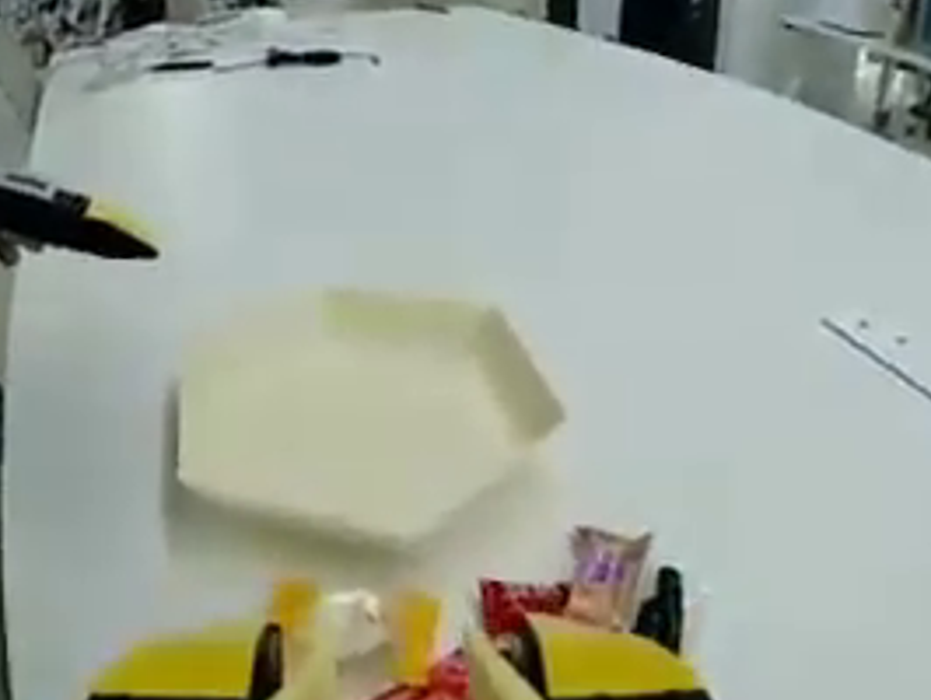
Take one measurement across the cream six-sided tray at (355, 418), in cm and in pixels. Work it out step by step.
True span ≈ 20.5 cm
Edge pixels: (178, 399), (548, 436)
Span in pixels = √((548 − 178)² + (436 − 399)²) = 372 px
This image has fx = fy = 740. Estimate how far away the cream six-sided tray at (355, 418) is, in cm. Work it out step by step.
Depth = focal length × true span / span in pixels = 740 × 20.5 / 372 = 40.8 cm
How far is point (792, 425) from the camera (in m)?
0.410
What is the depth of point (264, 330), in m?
0.463
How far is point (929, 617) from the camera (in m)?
0.273
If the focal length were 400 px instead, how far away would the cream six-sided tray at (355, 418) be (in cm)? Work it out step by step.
Depth = focal length × true span / span in pixels = 400 × 20.5 / 372 = 22.0 cm
